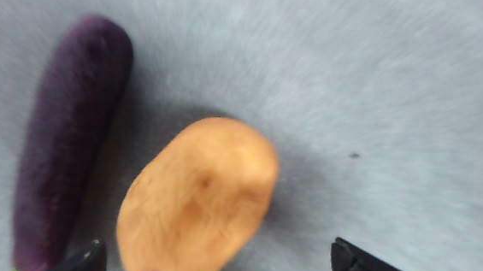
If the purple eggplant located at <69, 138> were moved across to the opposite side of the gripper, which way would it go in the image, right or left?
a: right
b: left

a

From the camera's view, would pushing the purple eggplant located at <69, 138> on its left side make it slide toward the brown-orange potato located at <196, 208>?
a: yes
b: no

a

